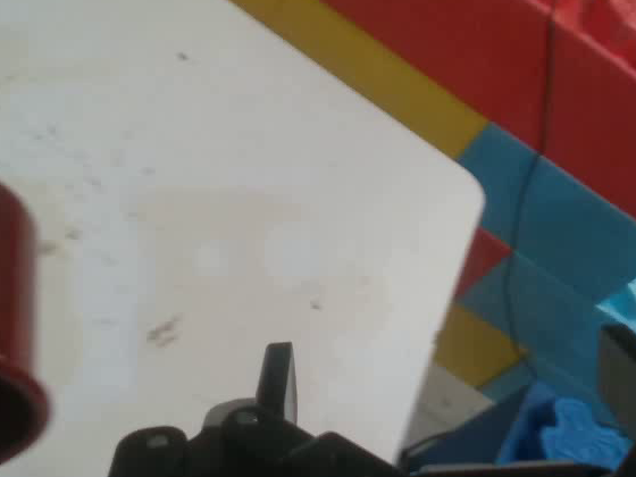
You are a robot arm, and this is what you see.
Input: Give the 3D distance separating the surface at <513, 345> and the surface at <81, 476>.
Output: My estimate is 82.9 centimeters.
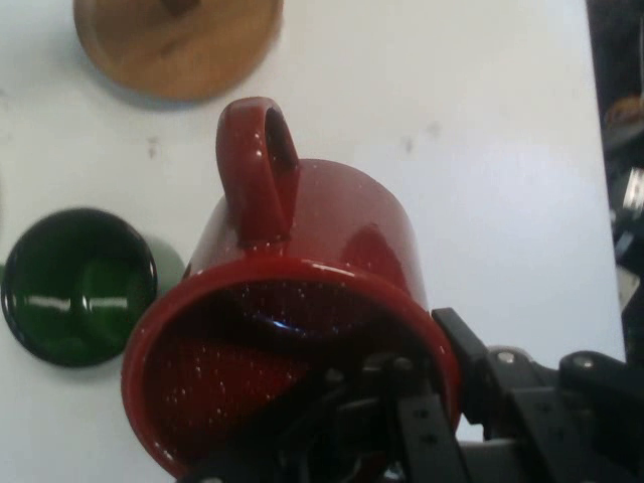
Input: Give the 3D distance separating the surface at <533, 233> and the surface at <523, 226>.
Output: My estimate is 0.8 centimeters.
